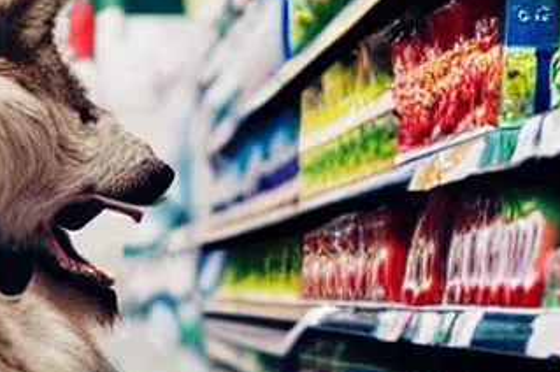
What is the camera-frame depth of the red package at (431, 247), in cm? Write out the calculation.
Edge pixels: (437, 190), (420, 305)
True size parallel to the image plane ≈ 24.7 cm
Size in the image = √((437 - 420)² + (305 - 190)²) = 116 px
Focal length ≈ 1340 px
Distance = focal length × true size / size in the image = 1340 × 24.7 / 116 = 285.3 cm
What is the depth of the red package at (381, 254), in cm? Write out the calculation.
Edge pixels: (386, 206), (383, 301)
True size parallel to the image plane ≈ 22.9 cm
Size in the image = √((386 - 383)² + (301 - 206)²) = 95 px
Distance = focal length × true size / size in the image = 1340 × 22.9 / 95 = 323.0 cm
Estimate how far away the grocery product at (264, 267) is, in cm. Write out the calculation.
Edge pixels: (222, 268), (300, 268)
True size parallel to the image plane ≈ 30.4 cm
Size in the image = 300 - 222 = 78 px
Distance = focal length × true size / size in the image = 1340 × 30.4 / 78 = 522.3 cm
